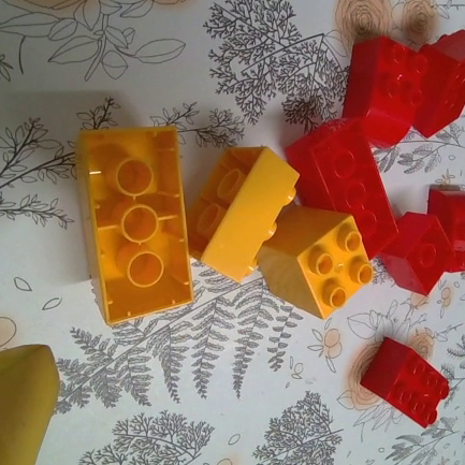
the orange lego seen at (129,170) horizontal side vs hand: Left.
distance, fingertips to the yellow brick seen at (248,188): 7.0 cm.
fingers-to-orange lego seen at (129,170) vertical offset, gripper frame: Up by 2.2 cm.
remaining TCP advance to the orange lego seen at (129,170): 6.2 cm.
